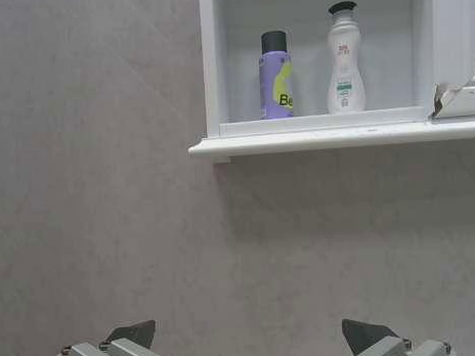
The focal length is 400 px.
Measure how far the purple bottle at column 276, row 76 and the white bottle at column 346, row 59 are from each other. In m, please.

About 0.090 m apart.

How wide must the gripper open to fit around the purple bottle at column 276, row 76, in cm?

Close to 4.2 cm.

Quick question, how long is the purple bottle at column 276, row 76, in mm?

112 mm, roughly.

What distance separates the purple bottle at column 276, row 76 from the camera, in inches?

Looks like 20.4 in.

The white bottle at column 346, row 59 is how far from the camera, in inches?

About 19.8 in from the camera.

